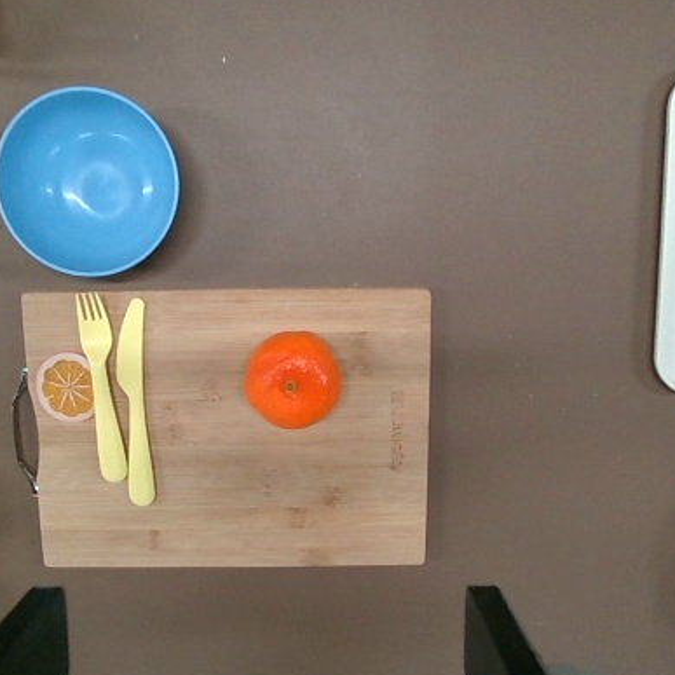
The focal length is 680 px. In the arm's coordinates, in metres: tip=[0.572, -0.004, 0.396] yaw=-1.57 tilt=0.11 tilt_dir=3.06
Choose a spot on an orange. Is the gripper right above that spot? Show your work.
Orange: at (295, 377)
Where the gripper would land: (301, 336)
Gap right in the image ≈ -0.004 m
Gap up in the image ≈ -0.026 m
Image right, in the arm's axes = (cos(yaw), sin(yaw)) = (cos(-1.57), sin(-1.57)) = (0.001, -1.000)
Image up, in the arm's axes = (-sin(yaw), cos(yaw)) = (1.000, 0.001)
Move = gap right * image right + gap up * image up = -0.004 * (0.001, -1.000) + (-0.026) * (1.000, 0.001) = (-0.026, 0.004) m
Goal = tip + move = (0.572, -0.004) + (-0.026, 0.004) = (0.546, 0.000) m
Distance to move = sqrt((-0.026)^2 + 0.004^2) = 0.026 m
Lined up (within 0.02 m)? 0.026 >= 0.02, so no
